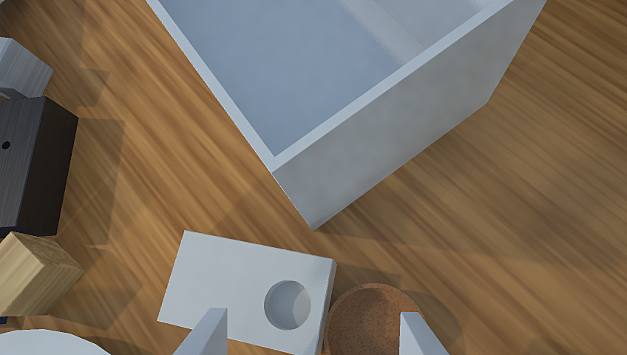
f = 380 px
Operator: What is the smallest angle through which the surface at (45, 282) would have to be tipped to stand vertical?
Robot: ~0°
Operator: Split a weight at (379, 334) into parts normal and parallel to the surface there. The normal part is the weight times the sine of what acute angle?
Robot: ~90°
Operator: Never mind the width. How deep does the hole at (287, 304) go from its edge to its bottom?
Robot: ~0.4 inches
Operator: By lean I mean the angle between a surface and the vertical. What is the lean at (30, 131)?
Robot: ~90°
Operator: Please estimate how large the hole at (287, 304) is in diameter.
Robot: ~0.9 inches
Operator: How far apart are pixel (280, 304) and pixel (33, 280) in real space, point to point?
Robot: ~5.2 inches
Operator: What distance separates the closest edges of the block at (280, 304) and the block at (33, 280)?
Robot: ~2.7 inches
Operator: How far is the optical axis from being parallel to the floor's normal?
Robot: ~20°
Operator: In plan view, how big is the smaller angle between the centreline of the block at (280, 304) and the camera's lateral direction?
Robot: ~12°
